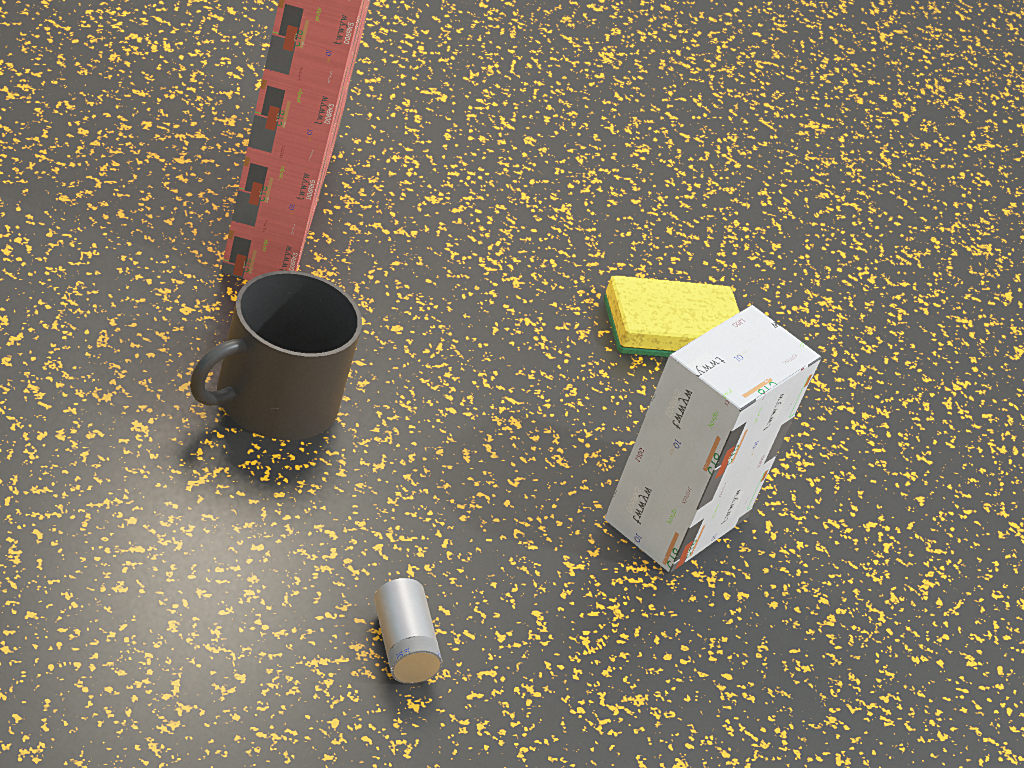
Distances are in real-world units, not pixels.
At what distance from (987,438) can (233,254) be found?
0.602 m

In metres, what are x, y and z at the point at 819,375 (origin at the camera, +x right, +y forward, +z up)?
(0.241, 1.773, 0.007)

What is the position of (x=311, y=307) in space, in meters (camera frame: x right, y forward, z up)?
(-0.142, 1.598, 0.054)

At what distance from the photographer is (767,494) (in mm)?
1655

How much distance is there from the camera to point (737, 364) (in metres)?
1.499

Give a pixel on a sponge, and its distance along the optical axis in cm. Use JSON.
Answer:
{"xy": [664, 313], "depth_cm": 174.2}

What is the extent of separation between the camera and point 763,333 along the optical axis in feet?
5.020

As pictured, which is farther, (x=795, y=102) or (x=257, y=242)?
(x=795, y=102)

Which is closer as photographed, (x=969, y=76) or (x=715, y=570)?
(x=715, y=570)

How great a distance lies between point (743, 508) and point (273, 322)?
1.178 feet

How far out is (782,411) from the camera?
60.49 inches

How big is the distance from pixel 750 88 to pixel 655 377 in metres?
0.439

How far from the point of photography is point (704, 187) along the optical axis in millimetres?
1922

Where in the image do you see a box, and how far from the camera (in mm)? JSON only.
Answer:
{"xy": [710, 436], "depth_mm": 1493}

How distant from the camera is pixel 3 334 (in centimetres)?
157.8

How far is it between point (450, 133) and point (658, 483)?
0.468 metres

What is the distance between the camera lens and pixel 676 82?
2.032 metres

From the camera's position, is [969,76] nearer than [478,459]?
No

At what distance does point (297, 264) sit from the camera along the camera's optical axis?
1.681 m
